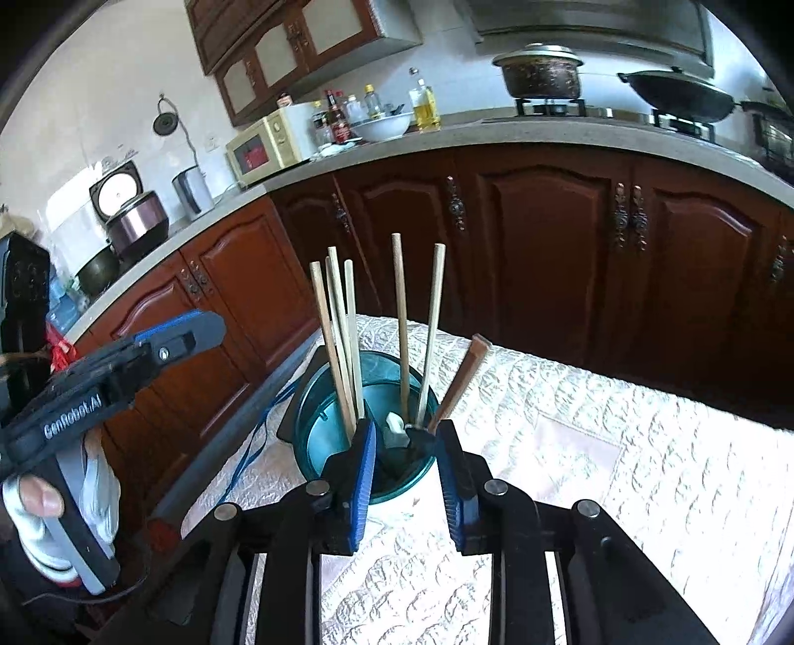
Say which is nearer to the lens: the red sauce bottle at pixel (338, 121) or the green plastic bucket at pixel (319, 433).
the green plastic bucket
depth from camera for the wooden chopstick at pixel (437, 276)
18.7 cm
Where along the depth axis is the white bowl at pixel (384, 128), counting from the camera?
68.0 cm
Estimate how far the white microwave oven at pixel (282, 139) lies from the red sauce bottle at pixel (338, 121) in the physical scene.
27.0 cm
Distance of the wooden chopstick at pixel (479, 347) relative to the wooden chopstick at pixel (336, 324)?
13.5 cm
